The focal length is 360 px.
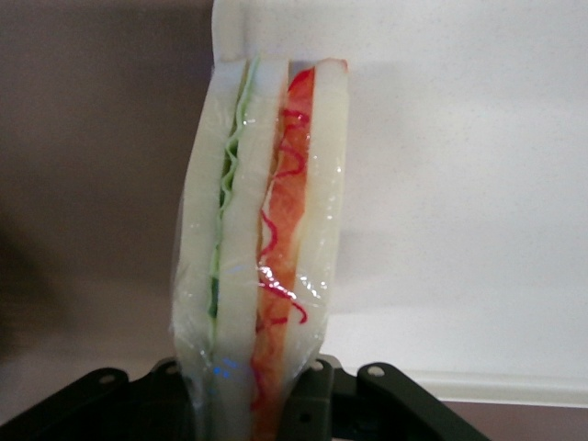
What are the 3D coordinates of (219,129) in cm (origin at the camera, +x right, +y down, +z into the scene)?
(-2.6, -3.2, 11.8)

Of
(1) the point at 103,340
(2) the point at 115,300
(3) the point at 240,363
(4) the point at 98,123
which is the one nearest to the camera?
(3) the point at 240,363

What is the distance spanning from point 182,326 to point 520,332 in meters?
0.23

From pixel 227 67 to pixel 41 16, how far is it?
8.6cm

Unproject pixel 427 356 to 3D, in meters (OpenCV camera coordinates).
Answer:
(0.092, 0.093, 0.250)

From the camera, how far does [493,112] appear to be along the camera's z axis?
15.5cm

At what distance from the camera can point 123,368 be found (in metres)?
0.27

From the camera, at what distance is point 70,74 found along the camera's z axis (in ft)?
0.51

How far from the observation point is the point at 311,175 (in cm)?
11.2

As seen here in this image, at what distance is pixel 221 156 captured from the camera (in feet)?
0.38

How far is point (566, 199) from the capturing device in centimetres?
17.8

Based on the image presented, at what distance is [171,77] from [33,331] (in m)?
0.21

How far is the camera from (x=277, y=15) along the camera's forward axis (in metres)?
0.14

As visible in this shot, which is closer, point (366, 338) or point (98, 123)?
point (98, 123)

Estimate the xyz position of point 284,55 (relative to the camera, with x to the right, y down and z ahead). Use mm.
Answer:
(-5, -69, 145)

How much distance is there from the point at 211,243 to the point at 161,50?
9.4 cm

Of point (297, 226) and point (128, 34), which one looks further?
point (128, 34)

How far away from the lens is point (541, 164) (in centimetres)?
16.8

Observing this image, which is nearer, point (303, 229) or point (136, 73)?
point (303, 229)

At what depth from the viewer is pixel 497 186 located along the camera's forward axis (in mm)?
175

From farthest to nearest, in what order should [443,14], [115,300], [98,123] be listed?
1. [115,300]
2. [98,123]
3. [443,14]

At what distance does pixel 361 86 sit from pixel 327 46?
22 mm

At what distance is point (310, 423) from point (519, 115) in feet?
0.50
